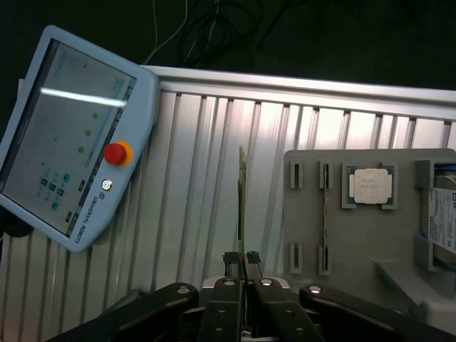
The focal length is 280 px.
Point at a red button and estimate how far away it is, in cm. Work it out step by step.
Pixel: (115, 152)
Endpoints: (103, 153), (126, 153)
Size in the image = 126 - 103 = 23 px
True size ≈ 3.0 cm
Distance from the camera = focal length * true size / size in the image = 280 * 3.0 / 23 = 36.5 cm
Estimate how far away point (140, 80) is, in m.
0.391
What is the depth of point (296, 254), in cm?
37.1
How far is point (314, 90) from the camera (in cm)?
38.0
